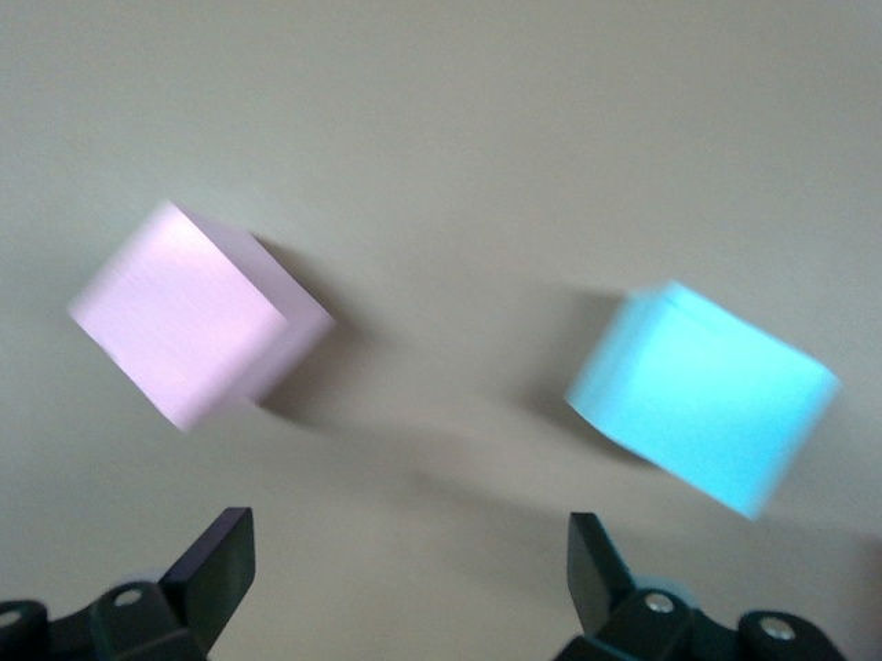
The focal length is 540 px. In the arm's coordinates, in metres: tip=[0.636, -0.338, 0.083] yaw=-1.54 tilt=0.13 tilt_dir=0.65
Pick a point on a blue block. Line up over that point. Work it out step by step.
Blue block: pixel (693, 389)
Where the gripper would land: (439, 470)
Offset right in the image ≈ 0.095 m
Offset up in the image ≈ 0.043 m
Image right, in the arm's axes = (cos(yaw), sin(yaw)) = (cos(-1.54), sin(-1.54)) = (0.031, -1.000)
Image up, in the arm's axes = (-sin(yaw), cos(yaw)) = (1.000, 0.031)
Move = offset right * image right + offset up * image up = 0.095 * (0.031, -1.000) + 0.043 * (1.000, 0.031) = (0.046, -0.094) m
New position = tip + move = (0.636, -0.338) + (0.046, -0.094) = (0.682, -0.432) m
Length of the move = sqrt(0.046^2 + (-0.094)^2) = 0.105 m
Already lined up (within 0.02 m)? 0.105 >= 0.02, so no
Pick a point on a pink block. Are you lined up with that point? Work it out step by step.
Pink block: pixel (195, 309)
Where the gripper would land: (439, 470)
Offset right in the image ≈ -0.084 m
Offset up in the image ≈ 0.075 m
Image right, in the arm's axes = (cos(yaw), sin(yaw)) = (cos(-1.54), sin(-1.54)) = (0.031, -1.000)
Image up, in the arm's axes = (-sin(yaw), cos(yaw)) = (1.000, 0.031)
Move = offset right * image right + offset up * image up = -0.084 * (0.031, -1.000) + 0.075 * (1.000, 0.031) = (0.072, 0.086) m
New position = tip + move = (0.636, -0.338) + (0.072, 0.086) = (0.708, -0.252) m
Length of the move = sqrt(0.072^2 + 0.086^2) = 0.112 m
Lined up (within 0.02 m)? 0.112 >= 0.02, so no
